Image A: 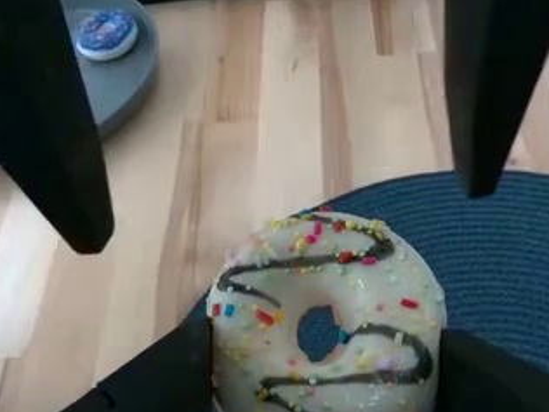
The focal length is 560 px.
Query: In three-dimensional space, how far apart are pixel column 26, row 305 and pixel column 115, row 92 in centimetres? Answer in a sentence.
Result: The Euclidean distance from pixel column 26, row 305 to pixel column 115, row 92 measures 17.7 centimeters.
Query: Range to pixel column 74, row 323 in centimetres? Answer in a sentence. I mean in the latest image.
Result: The range from the camera to pixel column 74, row 323 is 33.1 centimeters.
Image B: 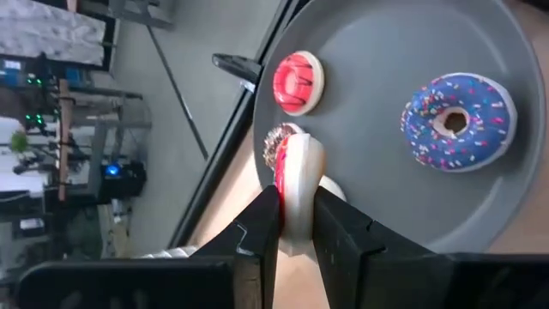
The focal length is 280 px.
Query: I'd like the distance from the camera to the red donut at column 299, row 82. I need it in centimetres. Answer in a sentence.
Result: The distance from the camera to the red donut at column 299, row 82 is 21.3 centimeters.
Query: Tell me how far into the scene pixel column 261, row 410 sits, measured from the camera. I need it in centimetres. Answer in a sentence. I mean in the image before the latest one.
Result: Pixel column 261, row 410 is at a depth of 9.3 centimeters.
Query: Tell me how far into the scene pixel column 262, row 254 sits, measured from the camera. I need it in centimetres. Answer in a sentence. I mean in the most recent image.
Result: The image puts pixel column 262, row 254 at a depth of 5.9 centimeters.
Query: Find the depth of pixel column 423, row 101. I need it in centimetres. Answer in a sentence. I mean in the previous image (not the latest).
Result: The z-distance from the camera to pixel column 423, row 101 is 39.7 centimeters.
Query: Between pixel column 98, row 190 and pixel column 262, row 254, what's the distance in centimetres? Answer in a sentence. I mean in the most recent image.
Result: The vector from pixel column 98, row 190 to pixel column 262, row 254 has a length of 388.2 centimeters.
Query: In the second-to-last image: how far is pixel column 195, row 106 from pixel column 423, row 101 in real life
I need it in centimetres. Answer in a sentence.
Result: The distance of pixel column 423, row 101 from pixel column 195, row 106 is about 16.4 centimeters.
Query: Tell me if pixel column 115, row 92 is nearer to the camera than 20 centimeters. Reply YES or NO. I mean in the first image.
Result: NO
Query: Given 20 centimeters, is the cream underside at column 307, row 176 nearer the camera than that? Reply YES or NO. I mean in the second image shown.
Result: YES
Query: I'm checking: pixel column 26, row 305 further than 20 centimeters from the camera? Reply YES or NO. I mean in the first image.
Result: YES
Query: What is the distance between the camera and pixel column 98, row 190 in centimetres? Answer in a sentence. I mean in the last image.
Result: Pixel column 98, row 190 lies at roughly 330.6 centimeters from the camera.
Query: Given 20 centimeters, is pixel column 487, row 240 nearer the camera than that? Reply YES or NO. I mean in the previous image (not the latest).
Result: NO
